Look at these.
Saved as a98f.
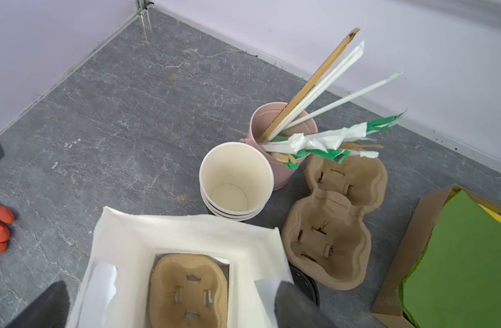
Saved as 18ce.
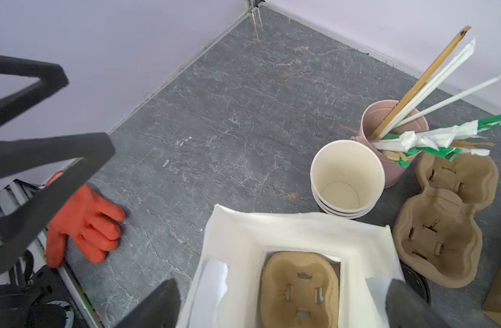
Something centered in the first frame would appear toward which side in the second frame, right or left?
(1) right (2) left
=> (1)
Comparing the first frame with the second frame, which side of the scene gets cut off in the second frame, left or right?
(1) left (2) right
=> (2)
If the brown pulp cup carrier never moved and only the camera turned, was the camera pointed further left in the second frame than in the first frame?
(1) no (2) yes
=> (2)
